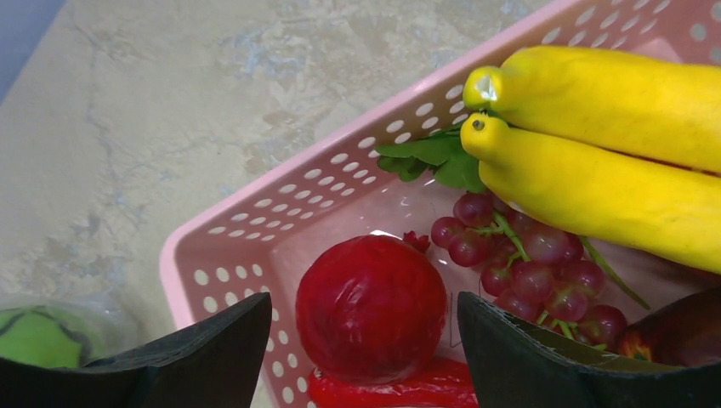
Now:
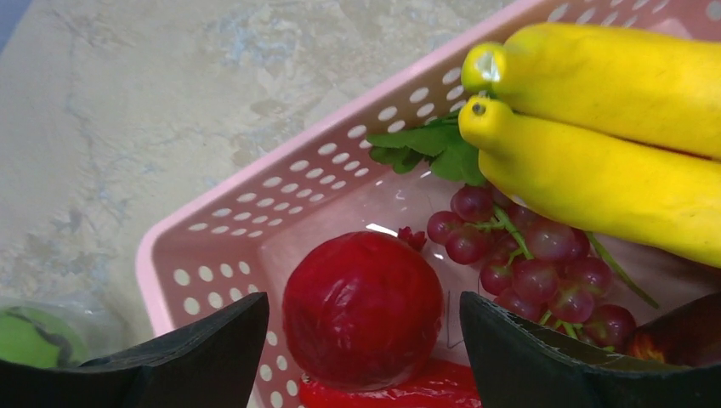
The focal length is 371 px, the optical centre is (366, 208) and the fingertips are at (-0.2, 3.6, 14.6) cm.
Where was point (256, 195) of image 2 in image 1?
[272, 200]
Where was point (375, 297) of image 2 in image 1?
[383, 295]
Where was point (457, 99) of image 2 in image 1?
[459, 112]
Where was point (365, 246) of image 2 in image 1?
[373, 248]
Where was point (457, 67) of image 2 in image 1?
[459, 84]
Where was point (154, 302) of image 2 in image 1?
[176, 300]
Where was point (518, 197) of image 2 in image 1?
[515, 203]
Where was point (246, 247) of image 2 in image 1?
[259, 251]
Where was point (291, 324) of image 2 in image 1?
[304, 321]
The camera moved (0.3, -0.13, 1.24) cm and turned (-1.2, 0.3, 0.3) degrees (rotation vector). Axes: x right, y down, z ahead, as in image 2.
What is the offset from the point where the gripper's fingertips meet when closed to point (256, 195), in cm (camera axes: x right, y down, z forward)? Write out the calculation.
Match in image 1: (272, 200)
Lens distortion: small
Without the rotation = (272, 200) rotated by (1.2, -0.3, -0.3) degrees = (270, 193)
Parallax in x = 270 - 256 = 14 px
Pixels from centre = 270 - 366 = -96 px
Depth = (focal length * move right - pixels from centre * move ahead) / parallax = (371 * 0.3 - (-96) * 1.24) / 14 = (111.3 - (-119.04)) / 14 = 230.34 / 14 = 16.5 cm
Right of the camera = (x - centre x) * depth / focal length = (256 - 366) * 16.5 / 371 = -4.9 cm
Down from the camera = (y - centre y) * depth / focal length = (195 - 208) * 16.5 / 371 = -0.6 cm
Offset = (right, down, depth) - fingertips = (-4.9, -0.6, 16.5) - (-0.2, 3.6, 14.6) = (-4.7, -4.2, 1.9) cm
If I closed now, would that point be between the fingertips? no
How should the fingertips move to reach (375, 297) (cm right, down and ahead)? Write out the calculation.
Match in image 1: (383, 295)
Lens distortion: small
Without the rotation = (383, 295) rotated by (1.2, -0.3, -0.3) degrees = (381, 287)
Parallax in y = 287 - 297 = -10 px
Pixels from centre = 287 - 208 = 79 px
Depth = (focal length * move down - pixels from centre * move ahead) / parallax = (371 * (-0.13) - 79 * 1.24) / (-10) = (-48.23 - 97.96) / (-10) = -146.19 / (-10) = 14.6 cm
Right of the camera = (x - centre x) * depth / focal length = (375 - 366) * 14.6 / 371 = 0.4 cm
Down from the camera = (y - centre y) * depth / focal length = (297 - 208) * 14.6 / 371 = 3.5 cm
Offset = (right, down, depth) - fingertips = (0.4, 3.5, 14.6) - (-0.2, 3.6, 14.6) = (0.6, -0.1, 0.0) cm
If I closed now, would that point be between the fingertips? yes
